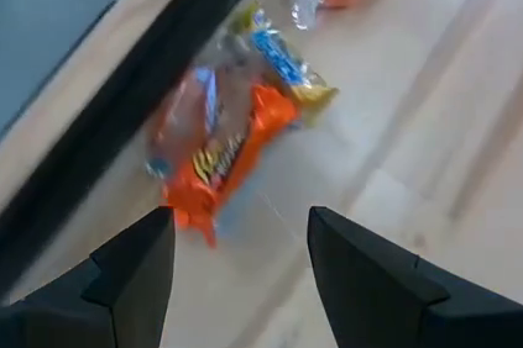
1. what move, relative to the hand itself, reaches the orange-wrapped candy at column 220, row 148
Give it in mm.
left 6 / up 6 / forward 48
